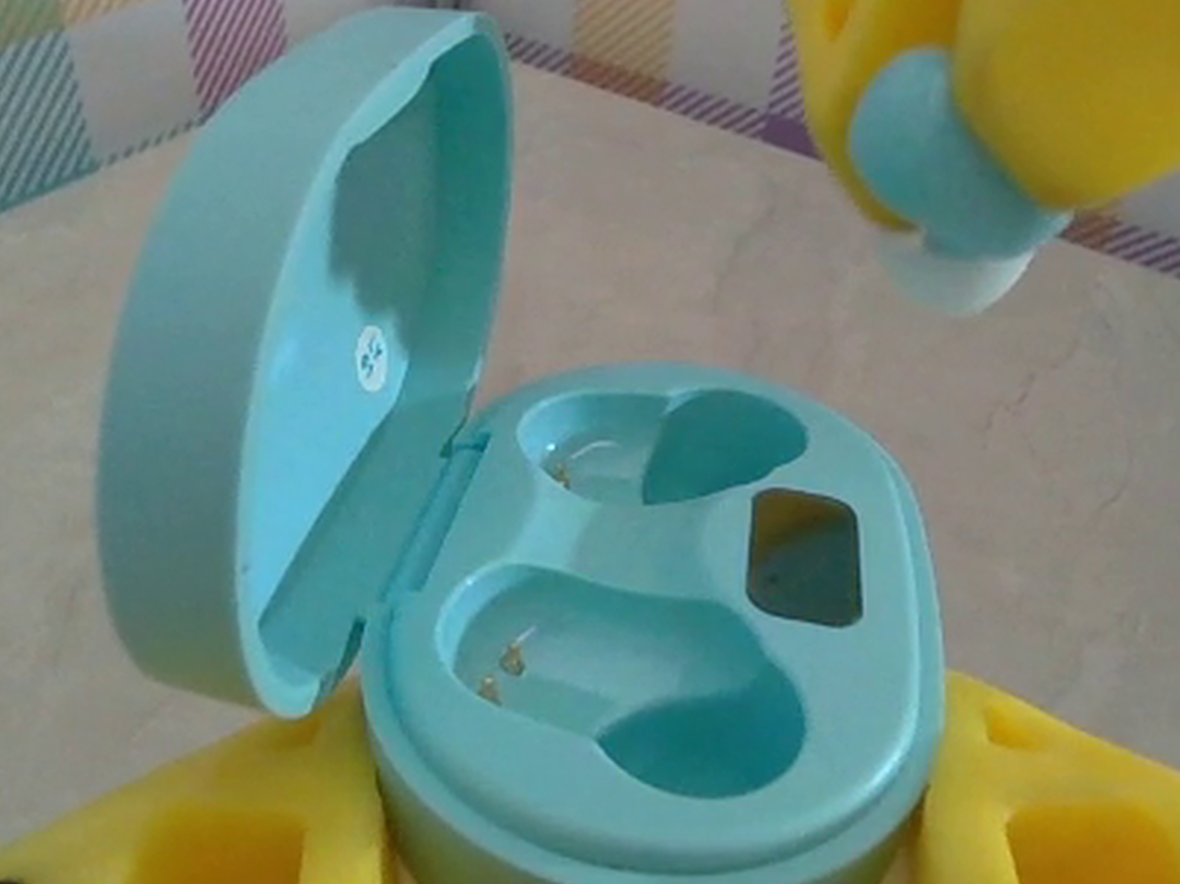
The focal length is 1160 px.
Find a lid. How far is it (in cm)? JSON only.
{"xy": [242, 503], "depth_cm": 6.1}
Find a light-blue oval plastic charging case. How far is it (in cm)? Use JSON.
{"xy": [626, 594], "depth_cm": 8.2}
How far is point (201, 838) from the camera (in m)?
0.068
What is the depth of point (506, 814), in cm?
6.4
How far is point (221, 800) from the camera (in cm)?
6.8
